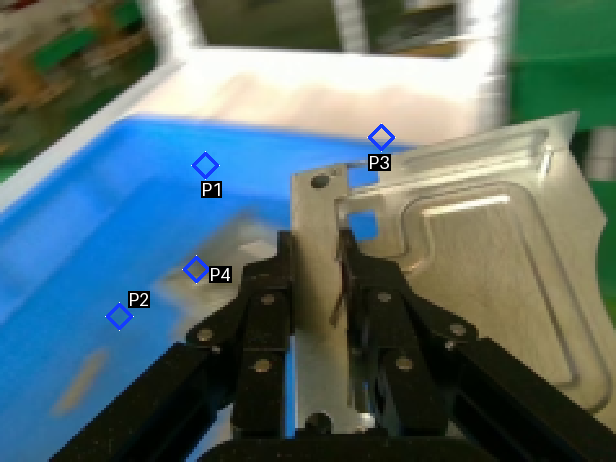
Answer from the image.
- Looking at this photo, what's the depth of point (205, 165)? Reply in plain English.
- The camera is 0.423 meters from point (205, 165).
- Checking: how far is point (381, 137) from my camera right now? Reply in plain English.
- About 0.510 meters from the camera.
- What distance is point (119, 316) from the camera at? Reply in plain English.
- Close to 0.333 meters.
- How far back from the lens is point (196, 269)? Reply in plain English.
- I'd estimate 0.342 meters.
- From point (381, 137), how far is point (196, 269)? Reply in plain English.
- Approximately 0.285 meters.
